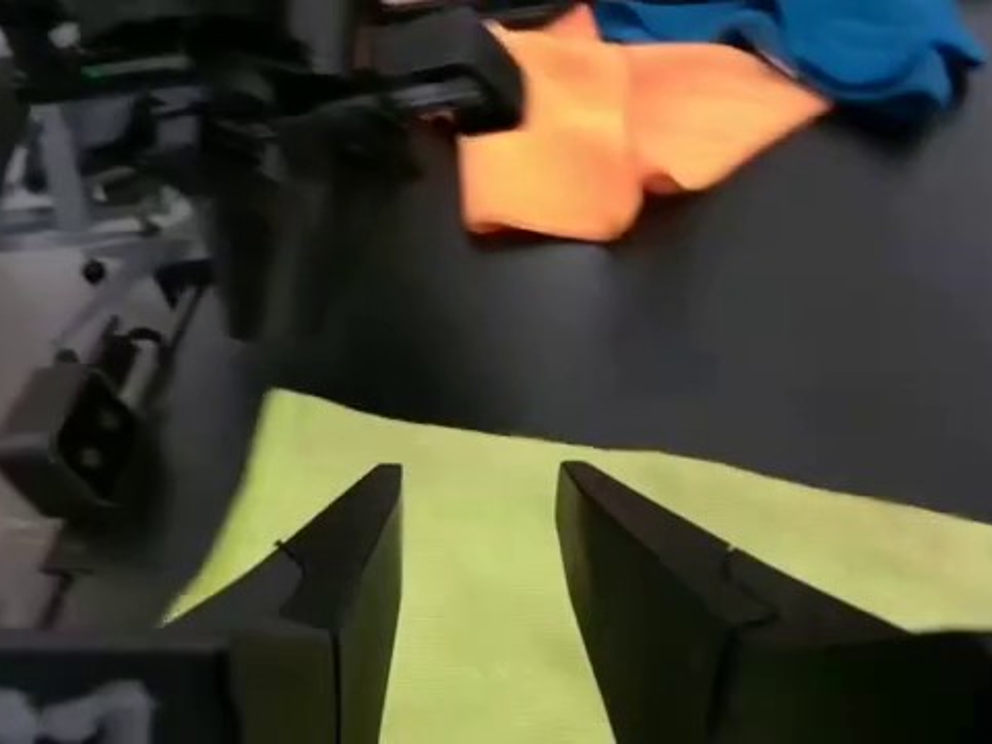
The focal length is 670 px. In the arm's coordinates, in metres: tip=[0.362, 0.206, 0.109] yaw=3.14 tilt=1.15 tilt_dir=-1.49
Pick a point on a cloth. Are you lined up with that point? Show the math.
Cloth: pixel (490, 683)
Spot straight below the gripper: (523, 719)
Error right in the picture ≈ -0.009 m
Error up in the picture ≈ 0.011 m
Picture right, in the arm's axes = (cos(yaw), sin(yaw)) = (cos(3.14), sin(3.14)) = (-1.000, 0.002)
Picture up, in the arm's axes = (-sin(yaw), cos(yaw)) = (-0.002, -1.000)
Move = error right * picture right + error up * picture up = -0.009 * (-1.000, 0.002) + 0.011 * (-0.002, -1.000) = (0.009, -0.011) m
Target = tip + move = (0.362, 0.206) + (0.009, -0.011) = (0.371, 0.195) m
Distance to move = sqrt(0.009^2 + (-0.011)^2) = 0.014 m
Lined up (within 0.02 m)? 0.014 < 0.02, so yes
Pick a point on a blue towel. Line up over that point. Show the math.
Blue towel: pixel (877, 52)
Spot straight below the gripper: (523, 719)
Error right in the picture ≈ 0.237 m
Error up in the picture ≈ 0.325 m
Picture right, in the arm's axes = (cos(yaw), sin(yaw)) = (cos(3.14), sin(3.14)) = (-1.000, 0.002)
Picture up, in the arm's axes = (-sin(yaw), cos(yaw)) = (-0.002, -1.000)
Move = error right * picture right + error up * picture up = 0.237 * (-1.000, 0.002) + 0.325 * (-0.002, -1.000) = (-0.238, -0.325) m
Target = tip + move = (0.362, 0.206) + (-0.238, -0.325) = (0.124, -0.119) m
Distance to move = sqrt((-0.238)^2 + (-0.325)^2) = 0.403 m
Already lined up (within 0.02 m)? 0.403 >= 0.02, so no
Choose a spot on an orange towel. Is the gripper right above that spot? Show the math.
Orange towel: pixel (652, 114)
Spot straight below the gripper: (523, 719)
Error right in the picture ≈ 0.111 m
Error up in the picture ≈ 0.315 m
Picture right, in the arm's axes = (cos(yaw), sin(yaw)) = (cos(3.14), sin(3.14)) = (-1.000, 0.002)
Picture up, in the arm's axes = (-sin(yaw), cos(yaw)) = (-0.002, -1.000)
Move = error right * picture right + error up * picture up = 0.111 * (-1.000, 0.002) + 0.315 * (-0.002, -1.000) = (-0.112, -0.315) m
Target = tip + move = (0.362, 0.206) + (-0.112, -0.315) = (0.250, -0.109) m
Distance to move = sqrt((-0.112)^2 + (-0.315)^2) = 0.334 m
Lined up (within 0.02 m)? 0.334 >= 0.02, so no
